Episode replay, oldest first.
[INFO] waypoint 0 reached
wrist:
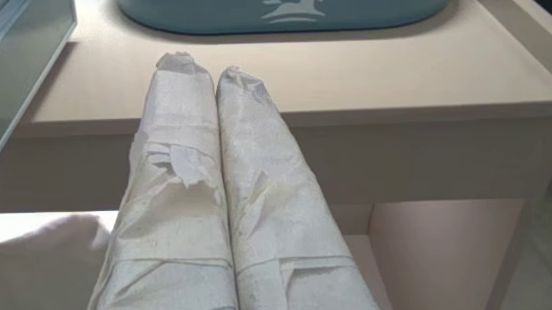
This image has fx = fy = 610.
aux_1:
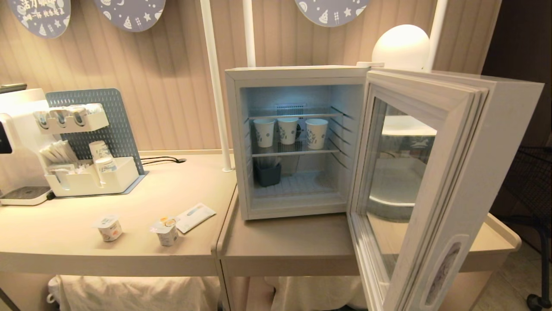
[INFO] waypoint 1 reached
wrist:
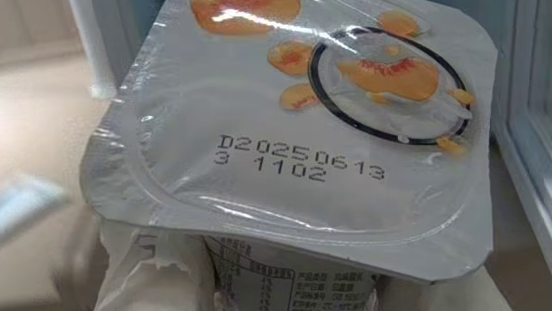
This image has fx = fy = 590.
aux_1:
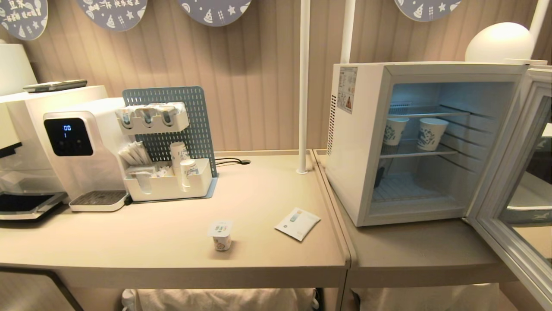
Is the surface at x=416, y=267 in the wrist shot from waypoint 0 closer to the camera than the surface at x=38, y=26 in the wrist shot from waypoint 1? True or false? True
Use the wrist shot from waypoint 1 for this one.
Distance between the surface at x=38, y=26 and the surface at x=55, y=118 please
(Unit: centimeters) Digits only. 31.5
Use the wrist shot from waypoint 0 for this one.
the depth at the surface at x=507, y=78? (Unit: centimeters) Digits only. 53.3
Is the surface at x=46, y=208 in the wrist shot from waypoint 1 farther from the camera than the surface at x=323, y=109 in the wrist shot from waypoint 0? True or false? True
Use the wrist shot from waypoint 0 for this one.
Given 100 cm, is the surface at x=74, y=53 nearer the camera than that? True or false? True
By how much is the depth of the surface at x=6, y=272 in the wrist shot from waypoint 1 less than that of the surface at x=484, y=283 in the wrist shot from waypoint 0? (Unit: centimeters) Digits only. 14.8
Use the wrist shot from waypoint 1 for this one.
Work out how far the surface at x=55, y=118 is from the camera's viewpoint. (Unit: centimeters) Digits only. 85.0
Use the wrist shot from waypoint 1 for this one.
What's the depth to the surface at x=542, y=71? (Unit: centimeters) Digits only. 50.4
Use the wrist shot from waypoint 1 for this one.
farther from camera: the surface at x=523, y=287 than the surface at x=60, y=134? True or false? False
